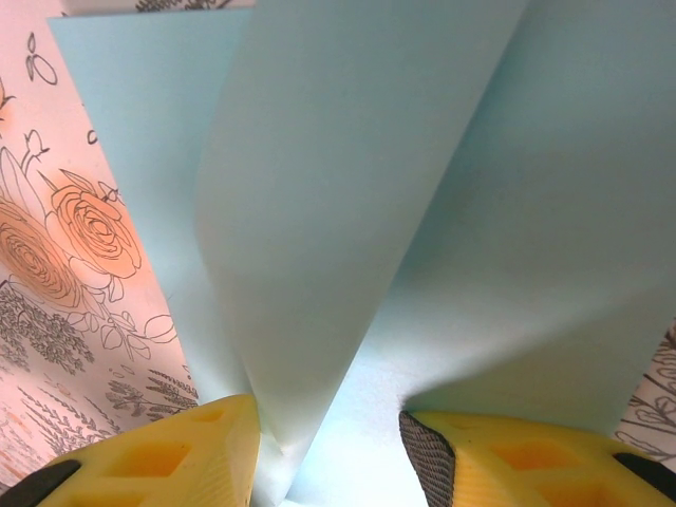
Of the spot at x=199, y=346 and the spot at x=202, y=434, is the latter farther from the camera? (Y/N)
Answer: N
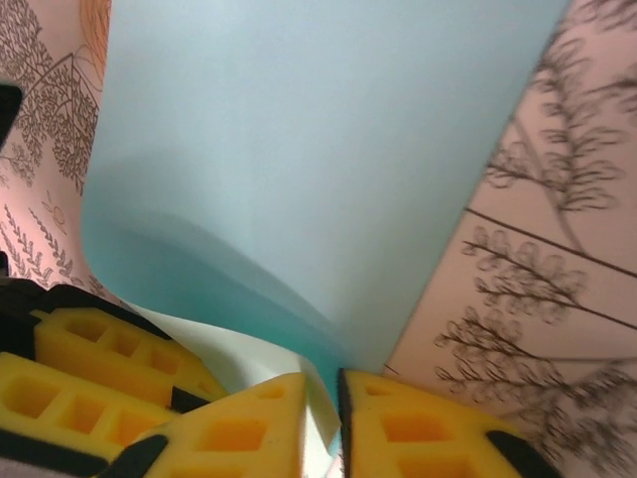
Of the spot at x=76, y=134 and the spot at x=441, y=218, is the latter farther from the camera? (Y/N)
Answer: N
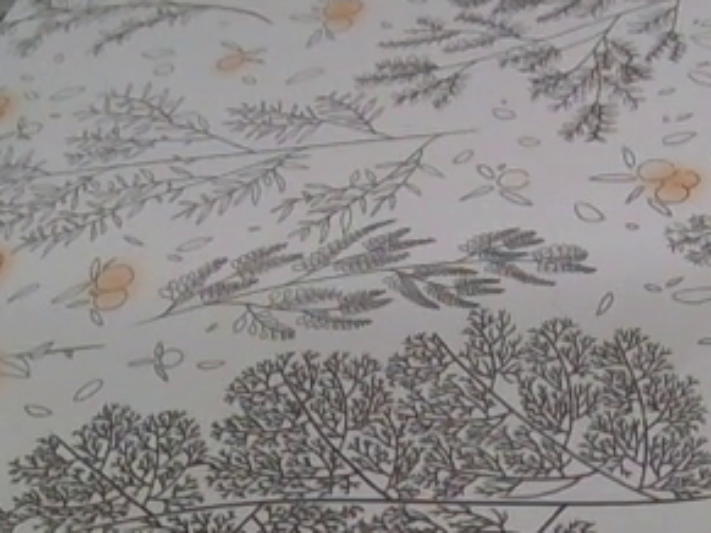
Of the spot at x=438, y=233 and the spot at x=438, y=106, is the latter farther from the camera? (Y/N)
Answer: Y
